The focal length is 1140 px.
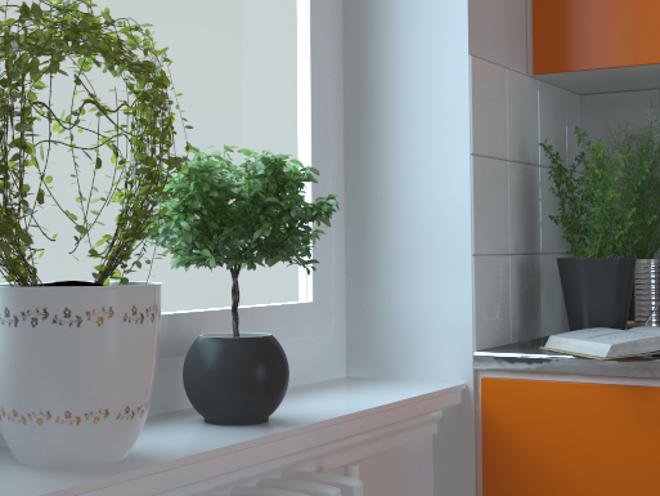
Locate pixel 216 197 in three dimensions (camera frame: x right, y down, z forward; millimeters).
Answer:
(-159, -71, 1593)

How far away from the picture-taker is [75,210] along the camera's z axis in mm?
1553

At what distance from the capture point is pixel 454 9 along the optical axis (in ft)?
7.02

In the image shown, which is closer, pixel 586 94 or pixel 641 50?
pixel 641 50

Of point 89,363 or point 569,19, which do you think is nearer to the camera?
point 89,363

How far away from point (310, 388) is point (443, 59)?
0.66 metres

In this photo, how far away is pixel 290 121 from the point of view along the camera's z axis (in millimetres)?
2052

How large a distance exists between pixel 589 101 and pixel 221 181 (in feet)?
4.44

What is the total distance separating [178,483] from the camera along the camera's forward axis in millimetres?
1380

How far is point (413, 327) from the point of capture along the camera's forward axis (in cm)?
219

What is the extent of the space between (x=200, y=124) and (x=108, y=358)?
62 centimetres

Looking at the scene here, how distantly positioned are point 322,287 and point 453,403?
0.32 m

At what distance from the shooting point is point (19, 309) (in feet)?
4.16

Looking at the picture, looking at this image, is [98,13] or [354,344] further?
[354,344]

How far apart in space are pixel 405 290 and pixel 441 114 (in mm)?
342

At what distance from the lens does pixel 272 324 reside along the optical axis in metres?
1.97

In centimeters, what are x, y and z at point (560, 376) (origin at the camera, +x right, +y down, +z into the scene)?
(41, 23, 206)

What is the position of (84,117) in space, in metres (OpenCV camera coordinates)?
(-0.34, -0.18, 1.57)

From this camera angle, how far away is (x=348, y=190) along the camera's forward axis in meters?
2.25

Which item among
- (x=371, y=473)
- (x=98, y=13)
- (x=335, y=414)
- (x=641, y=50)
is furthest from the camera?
(x=641, y=50)

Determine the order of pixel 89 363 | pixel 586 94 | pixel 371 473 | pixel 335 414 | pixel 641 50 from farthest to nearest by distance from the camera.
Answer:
pixel 586 94
pixel 641 50
pixel 371 473
pixel 335 414
pixel 89 363

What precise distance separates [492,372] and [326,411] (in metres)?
0.47

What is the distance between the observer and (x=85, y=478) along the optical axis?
4.09ft
